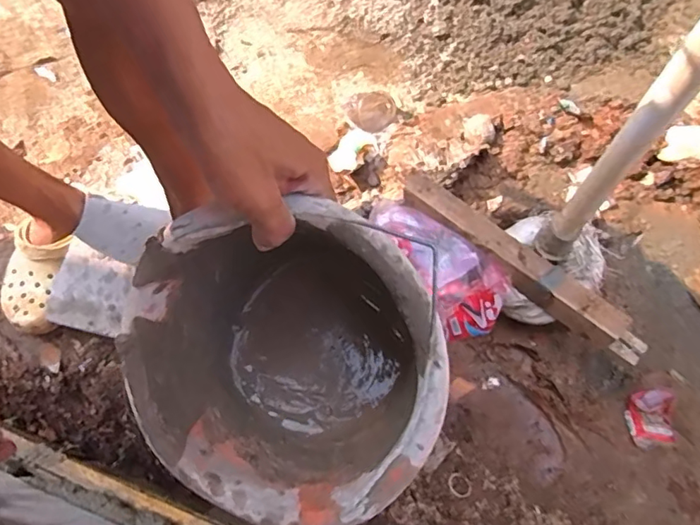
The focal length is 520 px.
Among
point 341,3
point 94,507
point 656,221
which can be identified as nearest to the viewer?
point 94,507

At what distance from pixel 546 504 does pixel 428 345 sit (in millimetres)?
490

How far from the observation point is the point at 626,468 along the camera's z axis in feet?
2.320

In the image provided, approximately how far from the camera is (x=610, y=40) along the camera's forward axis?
2.989 ft

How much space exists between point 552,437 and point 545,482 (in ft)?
0.198

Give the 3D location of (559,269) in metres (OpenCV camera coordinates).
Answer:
(0.280, 0.009, 0.698)

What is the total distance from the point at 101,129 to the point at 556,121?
80.7 cm

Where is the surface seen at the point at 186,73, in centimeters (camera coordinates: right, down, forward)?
(-9.1, -10.6, 29.3)

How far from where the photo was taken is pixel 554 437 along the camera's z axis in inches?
28.65

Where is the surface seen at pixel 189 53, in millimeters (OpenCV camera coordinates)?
(-90, -117, 292)

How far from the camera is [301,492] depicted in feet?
1.338

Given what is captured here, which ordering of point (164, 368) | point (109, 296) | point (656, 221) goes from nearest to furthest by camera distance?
1. point (164, 368)
2. point (109, 296)
3. point (656, 221)

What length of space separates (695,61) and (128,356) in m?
0.487

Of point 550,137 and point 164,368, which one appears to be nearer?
point 164,368

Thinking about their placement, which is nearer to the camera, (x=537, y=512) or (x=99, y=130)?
(x=537, y=512)

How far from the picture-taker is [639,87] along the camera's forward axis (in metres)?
0.909

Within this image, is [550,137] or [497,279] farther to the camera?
[550,137]

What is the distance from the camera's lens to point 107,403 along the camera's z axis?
80.8cm

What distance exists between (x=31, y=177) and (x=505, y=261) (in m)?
0.684

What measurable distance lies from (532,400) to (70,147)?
893mm

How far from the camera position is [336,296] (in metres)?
0.515

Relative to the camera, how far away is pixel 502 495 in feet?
2.278

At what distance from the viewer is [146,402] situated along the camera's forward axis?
42.4 cm
